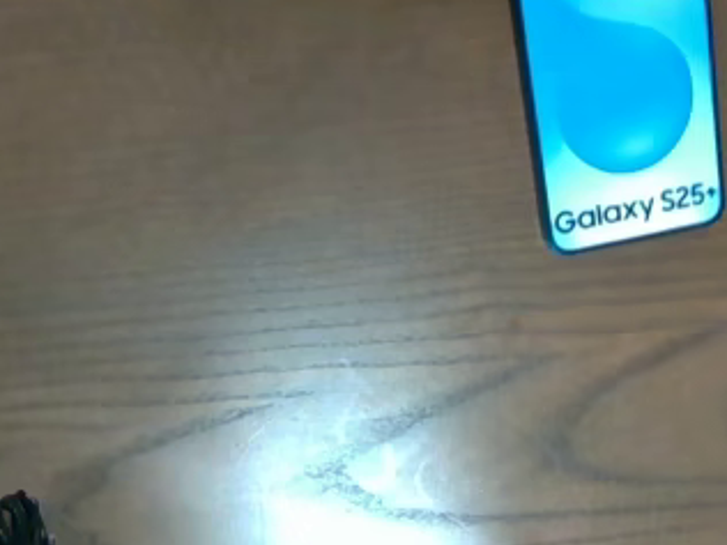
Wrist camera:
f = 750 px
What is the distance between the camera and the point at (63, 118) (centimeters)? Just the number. 27.2
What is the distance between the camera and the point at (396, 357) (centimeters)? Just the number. 30.3
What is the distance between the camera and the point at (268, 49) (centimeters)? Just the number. 27.6
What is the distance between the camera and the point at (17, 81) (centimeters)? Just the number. 26.9
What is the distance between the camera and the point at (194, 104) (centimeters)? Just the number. 27.6
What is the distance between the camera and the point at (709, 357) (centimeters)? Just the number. 31.8
